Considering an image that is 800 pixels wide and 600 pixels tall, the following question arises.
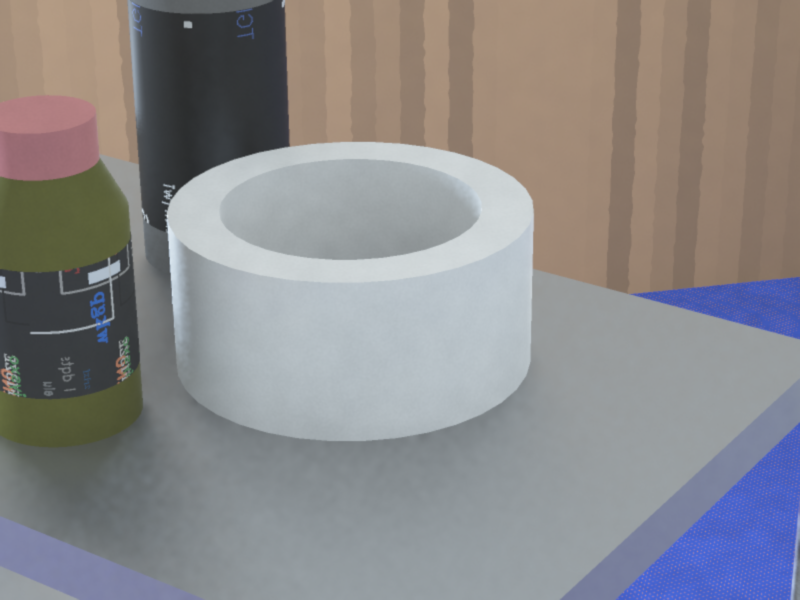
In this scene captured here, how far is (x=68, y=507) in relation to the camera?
1.676ft

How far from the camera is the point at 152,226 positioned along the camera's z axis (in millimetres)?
641

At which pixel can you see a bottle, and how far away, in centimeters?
(63, 280), 51.9 centimeters

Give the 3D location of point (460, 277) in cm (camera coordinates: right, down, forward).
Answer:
(1.6, -0.6, 53.1)

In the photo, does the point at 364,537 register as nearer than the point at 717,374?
Yes

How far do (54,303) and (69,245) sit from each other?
17mm

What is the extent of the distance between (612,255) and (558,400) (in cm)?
364.8

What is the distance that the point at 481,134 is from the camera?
4.003 m

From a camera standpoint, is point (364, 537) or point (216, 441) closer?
point (364, 537)

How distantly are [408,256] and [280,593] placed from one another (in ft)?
0.354

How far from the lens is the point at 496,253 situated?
0.538 meters

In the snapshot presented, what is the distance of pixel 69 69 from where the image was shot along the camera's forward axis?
12.348ft

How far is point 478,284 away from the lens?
53.6 centimetres

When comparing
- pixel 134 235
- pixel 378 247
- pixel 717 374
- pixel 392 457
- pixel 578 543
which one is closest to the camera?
pixel 578 543

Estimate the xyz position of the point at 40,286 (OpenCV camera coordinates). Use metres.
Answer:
(-0.095, -0.004, 0.519)

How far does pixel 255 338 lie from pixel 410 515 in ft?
0.223

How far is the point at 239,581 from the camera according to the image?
47.9 centimetres

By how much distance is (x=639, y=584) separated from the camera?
3219mm
